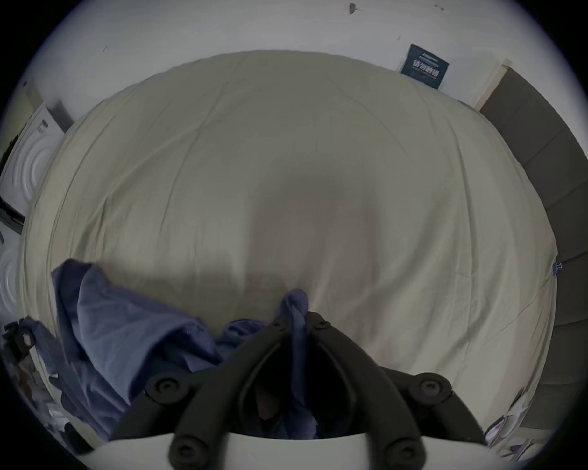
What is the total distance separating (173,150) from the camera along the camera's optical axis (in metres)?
0.161

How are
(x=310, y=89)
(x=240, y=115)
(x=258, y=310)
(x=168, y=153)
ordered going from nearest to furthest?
(x=258, y=310) → (x=168, y=153) → (x=240, y=115) → (x=310, y=89)

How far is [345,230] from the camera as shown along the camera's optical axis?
133 millimetres

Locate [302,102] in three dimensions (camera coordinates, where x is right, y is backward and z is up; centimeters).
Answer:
(1.0, -19.6, 17.3)

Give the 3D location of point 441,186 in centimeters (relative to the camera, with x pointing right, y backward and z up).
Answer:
(16.6, -15.4, 5.6)

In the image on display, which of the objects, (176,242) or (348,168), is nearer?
(176,242)

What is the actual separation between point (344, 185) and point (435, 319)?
0.141m

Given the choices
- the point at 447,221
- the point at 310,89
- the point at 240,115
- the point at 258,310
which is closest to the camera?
the point at 258,310

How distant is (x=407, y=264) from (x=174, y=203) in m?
0.204

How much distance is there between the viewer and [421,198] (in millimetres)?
147

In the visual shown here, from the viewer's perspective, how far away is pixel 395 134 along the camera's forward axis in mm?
181

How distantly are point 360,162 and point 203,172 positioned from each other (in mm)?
149

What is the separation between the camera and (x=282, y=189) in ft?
0.471

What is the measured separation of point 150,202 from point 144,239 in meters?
0.038

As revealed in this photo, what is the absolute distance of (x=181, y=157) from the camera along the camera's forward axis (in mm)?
157

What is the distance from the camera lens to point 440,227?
0.137 meters

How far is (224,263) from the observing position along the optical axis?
0.401 ft

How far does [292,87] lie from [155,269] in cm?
29.1

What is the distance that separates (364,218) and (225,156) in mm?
139

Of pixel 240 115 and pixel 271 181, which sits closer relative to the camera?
pixel 271 181

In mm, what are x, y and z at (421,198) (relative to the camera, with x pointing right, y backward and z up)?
(125, -147, 36)

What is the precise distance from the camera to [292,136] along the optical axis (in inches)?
6.60

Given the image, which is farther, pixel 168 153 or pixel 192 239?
pixel 168 153
